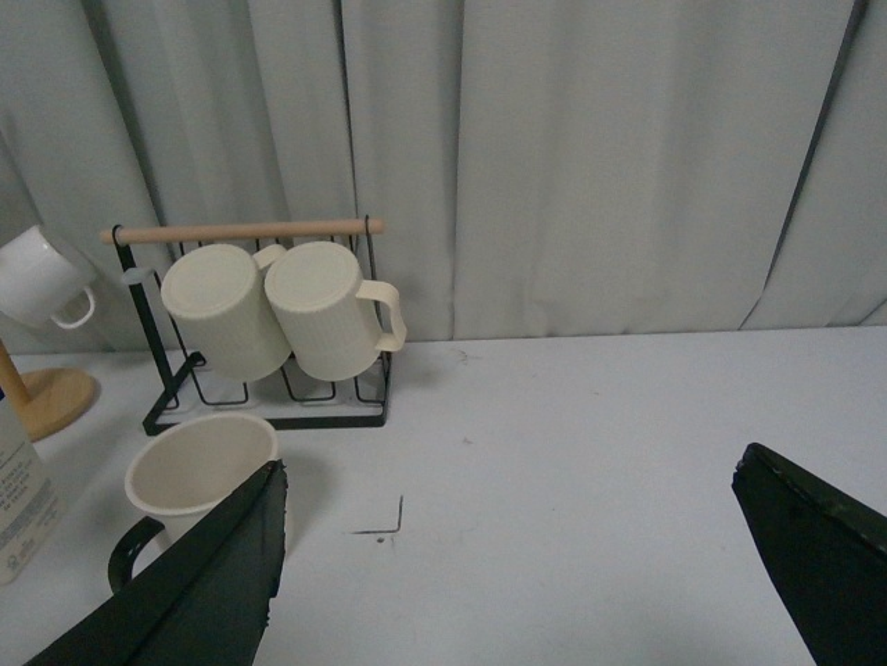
(1) Sideways adjustment for the cup at column 319, row 292, in cm?
Solution: 10.2 cm left.
(2) From the tips of the fingers, how far forward along the approach axis is the rack at column 370, row 408, in cm?
Solution: 35.1 cm.
(3) What advance is still needed to bring the fingertips level with the wooden bar at column 325, row 228, in cm?
Solution: 38.7 cm.
(4) quick check: the wooden bar at column 325, row 228 left or right of the tool tip
Solution: Left.
(5) Identify whether the rack at column 370, row 408 is left or right of the gripper in the image.
Solution: Left.
(6) remaining fingertip advance to the cup at column 319, row 292, in cm?
Solution: 29.9 cm.
(7) Please estimate how far the black C-shaped handle at column 140, row 534 lies ahead of the gripper tips along its pointing axis. Give it in cm.
Solution: 14.2 cm.
